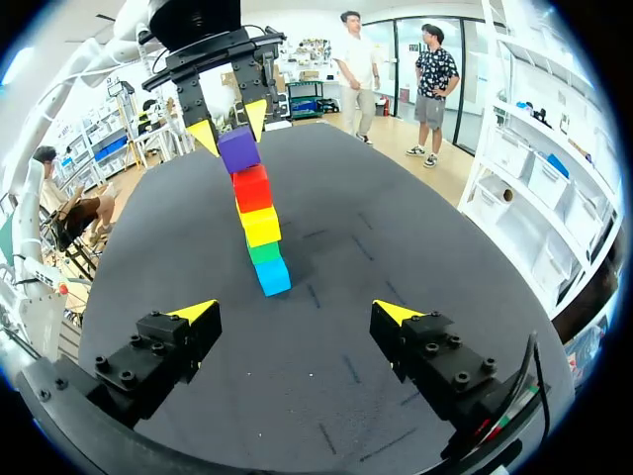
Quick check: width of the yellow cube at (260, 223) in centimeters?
3.0
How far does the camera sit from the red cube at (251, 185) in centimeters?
17.0
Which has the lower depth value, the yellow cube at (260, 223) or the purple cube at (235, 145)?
purple cube
